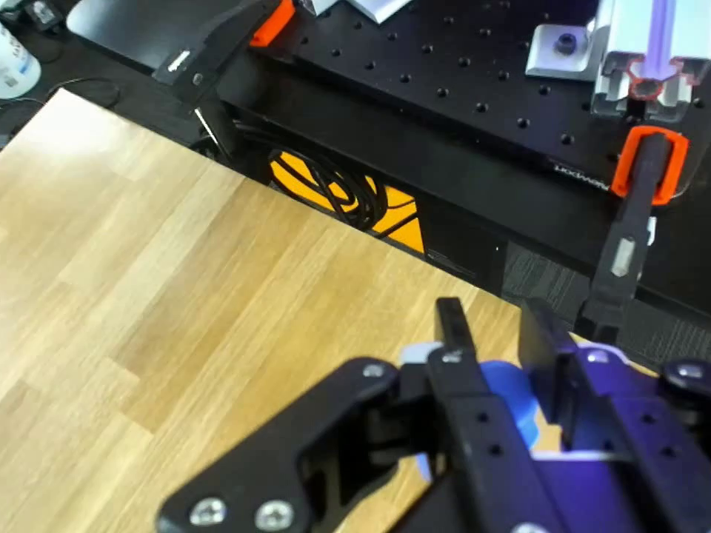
pixel (609,126) z-depth (cm): 29
camera-to-table at pixel (109,297) distance (cm): 33
nearest pick (pixel (553,25), pixel (497,428)): pixel (497,428)
pixel (403,105) z distance from camera (cm): 33
pixel (629,96) camera range (cm): 27
pixel (523,27) depth estimate (cm): 33
camera depth of pixel (543,243) (cm): 28
